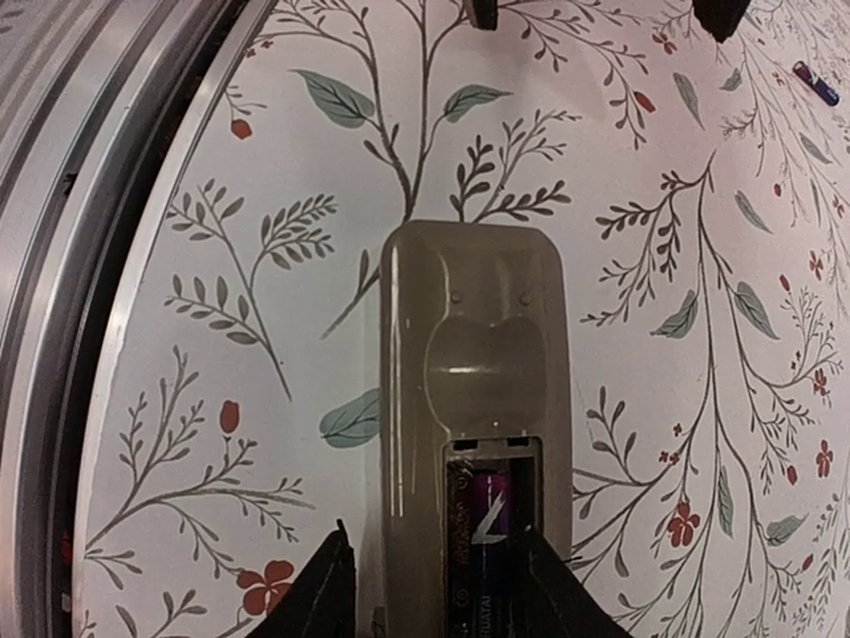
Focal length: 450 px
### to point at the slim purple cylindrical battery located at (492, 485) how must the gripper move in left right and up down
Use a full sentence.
In the plane normal to the approach direction, the tool must move to align with the slim purple cylindrical battery located at (492, 485) by 14 millimeters to the right and 10 millimeters up.

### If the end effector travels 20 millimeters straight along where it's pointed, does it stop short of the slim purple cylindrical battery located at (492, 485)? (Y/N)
N

